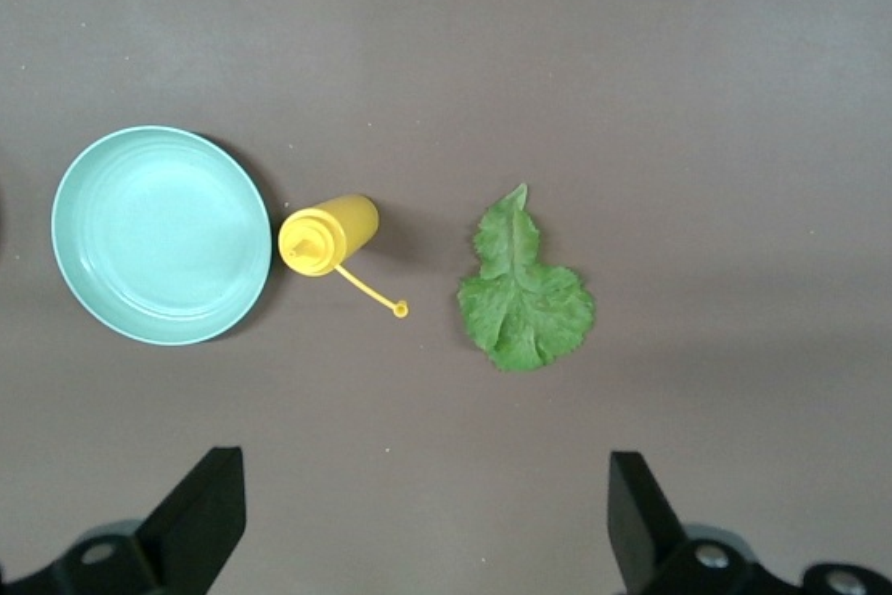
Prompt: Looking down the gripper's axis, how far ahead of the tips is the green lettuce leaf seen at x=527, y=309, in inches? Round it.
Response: 16 in

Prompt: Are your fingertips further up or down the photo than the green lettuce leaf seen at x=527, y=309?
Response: Down

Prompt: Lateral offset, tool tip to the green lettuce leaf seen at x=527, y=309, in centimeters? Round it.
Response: Right by 6 cm

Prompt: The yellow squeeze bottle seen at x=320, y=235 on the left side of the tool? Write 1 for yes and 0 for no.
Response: 1

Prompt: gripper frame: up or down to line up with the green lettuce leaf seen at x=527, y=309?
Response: Down

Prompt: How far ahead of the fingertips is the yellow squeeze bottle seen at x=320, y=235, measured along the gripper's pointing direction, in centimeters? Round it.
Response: 26 cm

